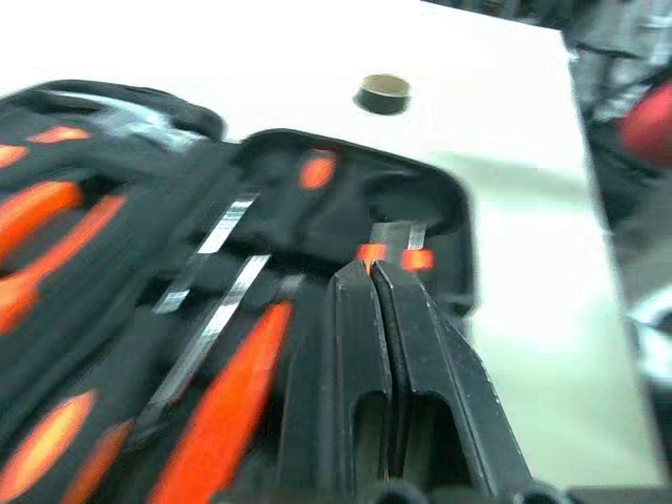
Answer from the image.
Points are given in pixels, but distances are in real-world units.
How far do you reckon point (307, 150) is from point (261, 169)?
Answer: 3.8 centimetres
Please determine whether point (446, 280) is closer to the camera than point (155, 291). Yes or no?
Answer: No
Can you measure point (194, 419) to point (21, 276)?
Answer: 8.5 centimetres
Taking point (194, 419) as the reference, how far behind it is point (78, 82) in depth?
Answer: 13.5 centimetres
